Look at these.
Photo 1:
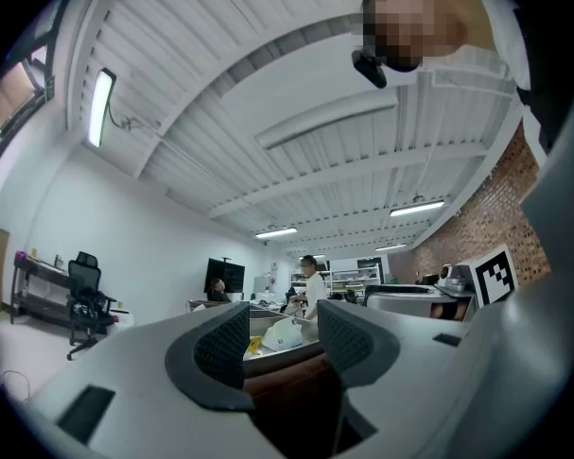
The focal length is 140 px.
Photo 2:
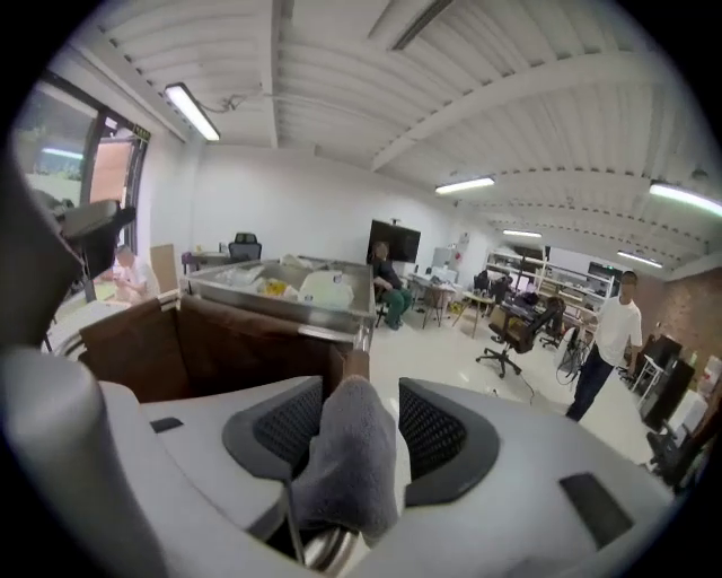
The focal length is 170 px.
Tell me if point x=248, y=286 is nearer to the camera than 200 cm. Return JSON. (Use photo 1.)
{"result": false}
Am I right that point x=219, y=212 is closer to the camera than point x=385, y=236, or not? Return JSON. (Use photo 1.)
{"result": true}
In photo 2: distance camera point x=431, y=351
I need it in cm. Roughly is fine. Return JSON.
{"result_cm": 233}
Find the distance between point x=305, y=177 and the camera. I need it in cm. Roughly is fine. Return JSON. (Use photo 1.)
{"result_cm": 221}
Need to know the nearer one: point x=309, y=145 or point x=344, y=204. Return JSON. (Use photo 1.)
{"result": "point x=309, y=145"}
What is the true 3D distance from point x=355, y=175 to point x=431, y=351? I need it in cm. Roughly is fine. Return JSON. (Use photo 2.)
{"result_cm": 346}
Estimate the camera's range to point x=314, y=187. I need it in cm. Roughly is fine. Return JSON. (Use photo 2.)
{"result_cm": 280}
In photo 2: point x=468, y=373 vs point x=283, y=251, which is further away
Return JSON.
{"result": "point x=283, y=251"}
